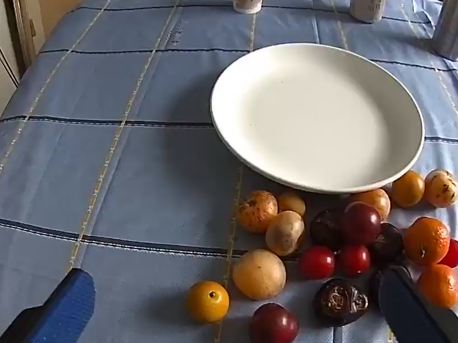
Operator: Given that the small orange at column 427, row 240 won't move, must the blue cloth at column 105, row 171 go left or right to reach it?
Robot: right
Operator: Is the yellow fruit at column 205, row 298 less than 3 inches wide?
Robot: yes
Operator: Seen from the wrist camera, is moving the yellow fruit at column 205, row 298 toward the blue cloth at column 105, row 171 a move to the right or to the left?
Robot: left
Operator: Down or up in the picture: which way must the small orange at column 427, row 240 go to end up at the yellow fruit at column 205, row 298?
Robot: down
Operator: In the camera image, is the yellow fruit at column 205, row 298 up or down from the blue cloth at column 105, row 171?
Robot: down
